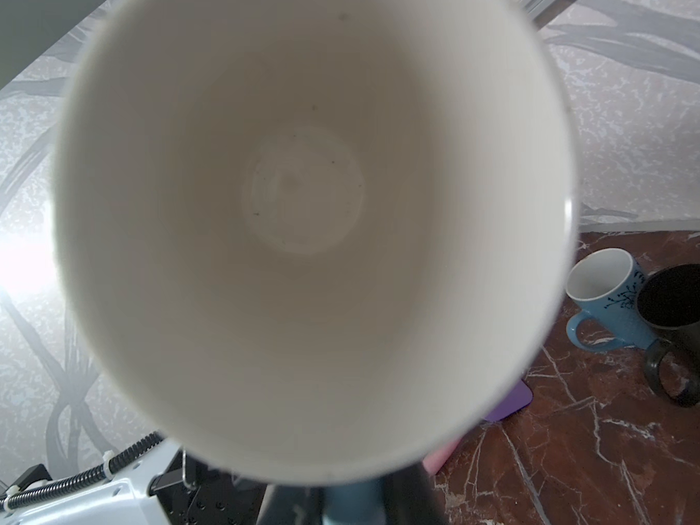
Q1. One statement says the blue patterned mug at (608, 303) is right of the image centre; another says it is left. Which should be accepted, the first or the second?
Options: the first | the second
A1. the first

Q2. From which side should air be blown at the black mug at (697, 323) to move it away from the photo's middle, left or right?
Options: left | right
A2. left

